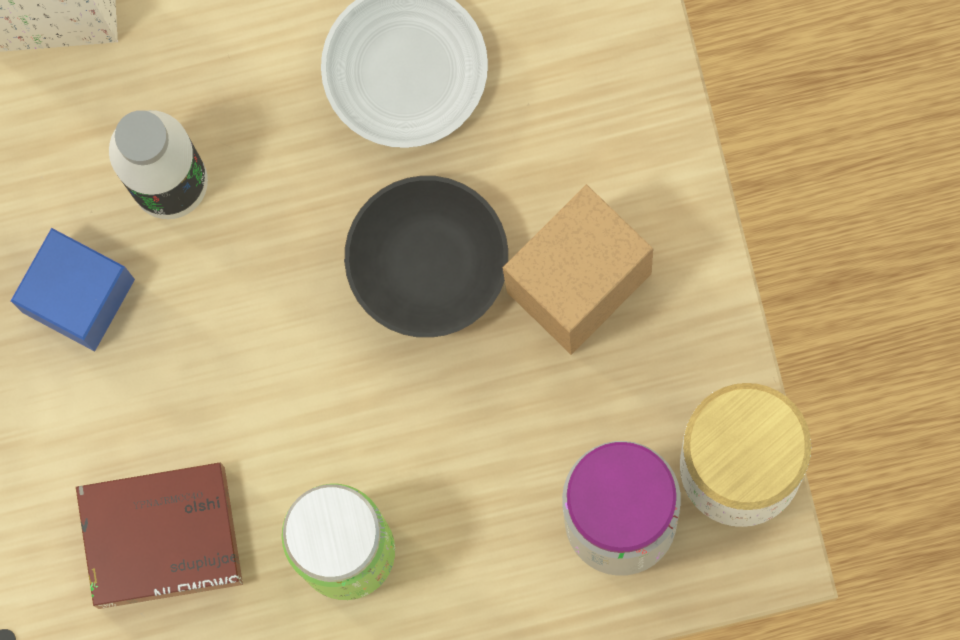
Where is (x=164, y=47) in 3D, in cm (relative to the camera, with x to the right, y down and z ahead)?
(-19.6, -16.9, 229.0)

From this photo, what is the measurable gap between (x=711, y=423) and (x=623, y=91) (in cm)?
25.1

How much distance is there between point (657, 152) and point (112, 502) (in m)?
0.40

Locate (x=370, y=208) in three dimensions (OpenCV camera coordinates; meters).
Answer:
(-0.067, -0.068, 2.242)

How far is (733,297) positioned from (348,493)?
291 mm

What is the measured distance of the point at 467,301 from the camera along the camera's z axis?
2.25m

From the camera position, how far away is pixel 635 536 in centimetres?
208.9

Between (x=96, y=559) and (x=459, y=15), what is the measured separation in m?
0.40

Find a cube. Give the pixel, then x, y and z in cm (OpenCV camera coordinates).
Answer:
[73, 289], at (-24.4, -1.8, 221.7)

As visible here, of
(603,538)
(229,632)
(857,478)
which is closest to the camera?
(603,538)

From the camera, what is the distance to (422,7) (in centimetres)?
227.8

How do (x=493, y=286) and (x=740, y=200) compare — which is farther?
(x=740, y=200)

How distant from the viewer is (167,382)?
7.408 feet

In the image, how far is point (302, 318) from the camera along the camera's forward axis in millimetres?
2261

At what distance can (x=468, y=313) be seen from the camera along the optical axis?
7.342 ft

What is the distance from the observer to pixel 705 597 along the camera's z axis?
222.7 centimetres

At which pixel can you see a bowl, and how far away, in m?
(404, 69), 2.278 m

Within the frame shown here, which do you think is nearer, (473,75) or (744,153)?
(473,75)

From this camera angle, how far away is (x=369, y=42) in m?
2.28
